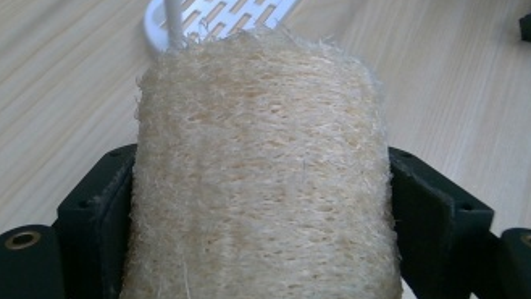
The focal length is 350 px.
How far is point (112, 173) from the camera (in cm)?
7.9
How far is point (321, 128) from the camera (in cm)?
7.1
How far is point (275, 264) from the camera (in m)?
0.06
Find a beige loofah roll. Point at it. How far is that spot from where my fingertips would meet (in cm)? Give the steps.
Where the fingertips would meet: at (254, 168), depth ≈ 11.4 cm
Beige loofah roll: at (263, 259), depth ≈ 6.1 cm
Forward = object depth - fingertip depth = 6.1 - 11.4 = -5.3 cm
Right of the fingertips ≈ -0.3 cm
Down from the fingertips ≈ 1.2 cm
Straight-line distance = sqrt(forward^2 + right^2 + down^2) = sqrt((-5.3)^2 + (-0.3)^2 + 1.2^2) = 5.4 cm
